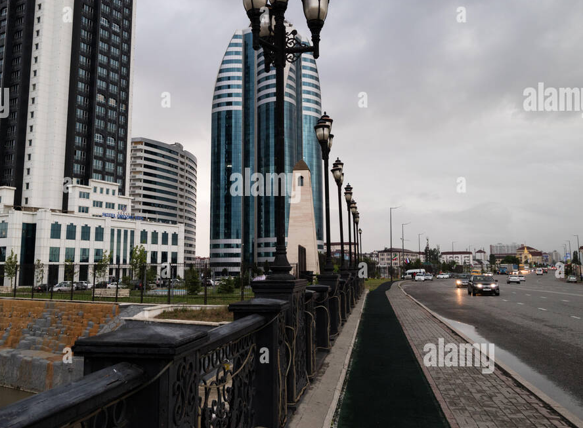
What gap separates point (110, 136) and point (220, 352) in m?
80.3

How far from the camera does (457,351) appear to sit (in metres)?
9.93

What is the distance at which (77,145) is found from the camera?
69.0m

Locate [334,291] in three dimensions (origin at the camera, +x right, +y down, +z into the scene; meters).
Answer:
(1.19, 2.23, 11.75)

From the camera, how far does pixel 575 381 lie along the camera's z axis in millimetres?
7678

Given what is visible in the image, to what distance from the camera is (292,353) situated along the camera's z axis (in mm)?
5477

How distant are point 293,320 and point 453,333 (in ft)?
28.8

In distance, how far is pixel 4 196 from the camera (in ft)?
192

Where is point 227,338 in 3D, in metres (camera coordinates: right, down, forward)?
(-0.53, 1.02, 3.32)

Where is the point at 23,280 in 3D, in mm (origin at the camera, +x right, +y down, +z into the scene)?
(-23665, 5884, 34822)

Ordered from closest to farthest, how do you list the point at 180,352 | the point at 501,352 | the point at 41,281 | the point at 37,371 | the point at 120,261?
1. the point at 180,352
2. the point at 501,352
3. the point at 37,371
4. the point at 41,281
5. the point at 120,261

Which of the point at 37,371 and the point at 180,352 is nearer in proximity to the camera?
the point at 180,352

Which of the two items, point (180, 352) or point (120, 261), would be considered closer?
point (180, 352)

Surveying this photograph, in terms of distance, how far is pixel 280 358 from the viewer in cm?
481

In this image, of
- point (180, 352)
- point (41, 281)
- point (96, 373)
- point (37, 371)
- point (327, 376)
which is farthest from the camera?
point (41, 281)

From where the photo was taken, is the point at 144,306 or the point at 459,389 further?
the point at 144,306

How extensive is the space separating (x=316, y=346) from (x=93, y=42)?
268ft

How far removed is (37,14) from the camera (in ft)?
221

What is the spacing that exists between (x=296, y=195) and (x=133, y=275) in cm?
1871

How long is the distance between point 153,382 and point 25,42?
8305 centimetres

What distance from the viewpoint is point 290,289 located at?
18.2 feet

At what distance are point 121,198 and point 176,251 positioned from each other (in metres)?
14.0

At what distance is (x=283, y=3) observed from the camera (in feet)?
23.4
